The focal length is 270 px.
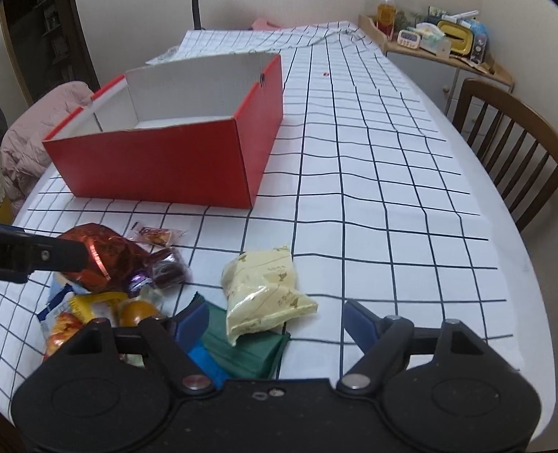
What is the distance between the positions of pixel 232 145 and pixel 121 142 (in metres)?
0.11

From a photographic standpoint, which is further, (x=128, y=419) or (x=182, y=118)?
(x=182, y=118)

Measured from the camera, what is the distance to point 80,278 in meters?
0.16

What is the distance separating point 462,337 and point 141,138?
0.874 ft

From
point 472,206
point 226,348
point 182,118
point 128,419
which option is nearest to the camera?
point 128,419

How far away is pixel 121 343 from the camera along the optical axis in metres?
0.08

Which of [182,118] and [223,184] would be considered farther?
[182,118]

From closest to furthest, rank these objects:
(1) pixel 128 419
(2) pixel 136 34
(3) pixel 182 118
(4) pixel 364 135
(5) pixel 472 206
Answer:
(1) pixel 128 419, (5) pixel 472 206, (4) pixel 364 135, (3) pixel 182 118, (2) pixel 136 34

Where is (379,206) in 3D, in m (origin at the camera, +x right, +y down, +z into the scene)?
(0.110, -0.022, 0.281)

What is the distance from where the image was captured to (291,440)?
3.8 centimetres

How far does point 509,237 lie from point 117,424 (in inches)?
15.13

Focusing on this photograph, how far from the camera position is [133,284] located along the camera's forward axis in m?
0.22

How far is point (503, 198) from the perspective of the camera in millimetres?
716

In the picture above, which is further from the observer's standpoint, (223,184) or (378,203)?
(378,203)

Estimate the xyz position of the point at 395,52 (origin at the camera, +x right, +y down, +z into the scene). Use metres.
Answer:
(0.380, -0.576, 0.691)

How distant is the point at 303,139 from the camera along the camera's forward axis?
365 mm

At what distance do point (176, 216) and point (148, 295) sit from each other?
0.341 feet

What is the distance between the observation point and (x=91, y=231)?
7.24 inches

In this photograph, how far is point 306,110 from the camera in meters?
0.42

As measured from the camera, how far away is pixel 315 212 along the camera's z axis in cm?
27.9

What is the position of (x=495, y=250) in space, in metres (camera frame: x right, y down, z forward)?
(0.250, 0.023, 0.238)

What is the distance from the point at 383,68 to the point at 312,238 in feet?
1.98

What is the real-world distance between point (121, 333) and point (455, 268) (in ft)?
0.91
